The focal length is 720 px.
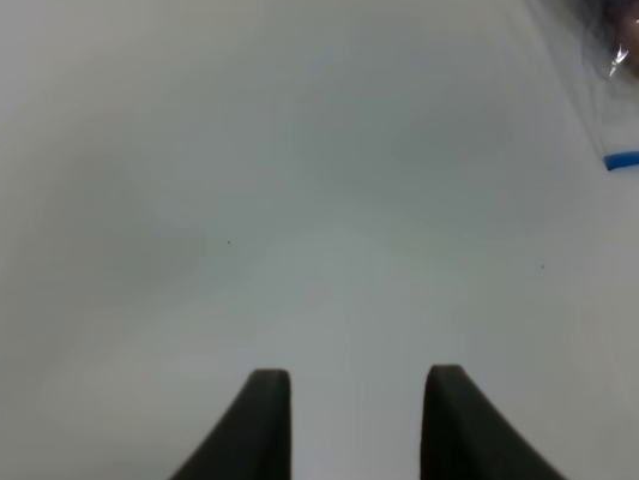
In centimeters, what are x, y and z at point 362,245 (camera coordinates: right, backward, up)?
(2.3, -39.0, -0.3)

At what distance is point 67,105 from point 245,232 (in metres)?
0.13

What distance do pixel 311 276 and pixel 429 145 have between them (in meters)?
0.11

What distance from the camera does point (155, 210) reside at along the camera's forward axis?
0.40 metres

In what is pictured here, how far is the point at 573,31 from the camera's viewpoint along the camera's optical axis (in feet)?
1.56

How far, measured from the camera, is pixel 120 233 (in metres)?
0.39

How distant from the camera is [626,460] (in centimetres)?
34.2

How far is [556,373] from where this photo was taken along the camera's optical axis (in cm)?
35.9

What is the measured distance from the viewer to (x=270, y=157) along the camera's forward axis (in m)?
0.41

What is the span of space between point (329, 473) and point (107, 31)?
297 millimetres

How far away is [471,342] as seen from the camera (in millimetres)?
365

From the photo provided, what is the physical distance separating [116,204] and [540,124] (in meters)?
0.25

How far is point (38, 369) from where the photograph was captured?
360mm

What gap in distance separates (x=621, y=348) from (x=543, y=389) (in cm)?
4.7

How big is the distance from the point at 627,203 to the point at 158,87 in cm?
27.9

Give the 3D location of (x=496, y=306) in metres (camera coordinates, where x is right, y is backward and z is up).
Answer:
(0.092, -0.375, -0.035)

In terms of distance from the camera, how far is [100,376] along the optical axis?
356mm

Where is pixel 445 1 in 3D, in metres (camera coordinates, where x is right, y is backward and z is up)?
(0.084, -0.483, 0.158)
